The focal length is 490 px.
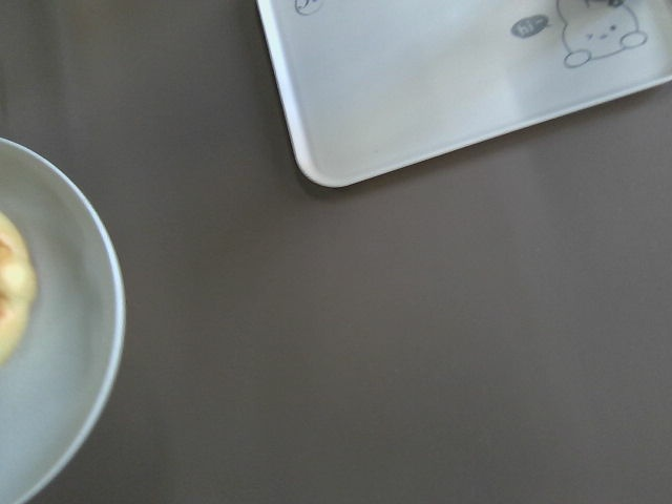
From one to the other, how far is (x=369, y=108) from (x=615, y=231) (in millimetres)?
205

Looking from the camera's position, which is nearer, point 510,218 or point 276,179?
point 510,218

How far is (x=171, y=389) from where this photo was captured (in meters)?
0.399

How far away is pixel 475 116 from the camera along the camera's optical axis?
14.65 inches

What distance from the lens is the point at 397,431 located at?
0.360 meters

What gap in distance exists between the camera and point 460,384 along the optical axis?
35.5cm

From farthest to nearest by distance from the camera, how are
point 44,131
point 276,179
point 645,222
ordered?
point 44,131, point 276,179, point 645,222

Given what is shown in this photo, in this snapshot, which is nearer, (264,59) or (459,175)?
(459,175)

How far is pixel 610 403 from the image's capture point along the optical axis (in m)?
0.334

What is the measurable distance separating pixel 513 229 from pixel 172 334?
11.23 inches

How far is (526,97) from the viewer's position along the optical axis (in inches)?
14.42

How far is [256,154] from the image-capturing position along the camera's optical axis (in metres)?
0.409

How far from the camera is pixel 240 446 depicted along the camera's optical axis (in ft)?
1.253

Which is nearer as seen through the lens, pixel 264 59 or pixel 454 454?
pixel 454 454

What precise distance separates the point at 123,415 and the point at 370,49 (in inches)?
14.34

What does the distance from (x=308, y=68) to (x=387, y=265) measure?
177mm

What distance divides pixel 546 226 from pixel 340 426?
0.704 ft

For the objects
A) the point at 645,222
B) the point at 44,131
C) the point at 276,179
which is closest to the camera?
the point at 645,222

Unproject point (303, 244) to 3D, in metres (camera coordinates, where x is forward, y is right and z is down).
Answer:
(0.392, -0.027, -0.005)

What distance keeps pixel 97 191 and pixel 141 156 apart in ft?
0.169

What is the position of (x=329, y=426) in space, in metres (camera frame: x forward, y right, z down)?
(0.370, -0.006, 0.135)

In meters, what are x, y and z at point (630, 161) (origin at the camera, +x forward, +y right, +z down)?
(0.352, 0.213, -0.065)

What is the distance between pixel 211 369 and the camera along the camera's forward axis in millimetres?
395
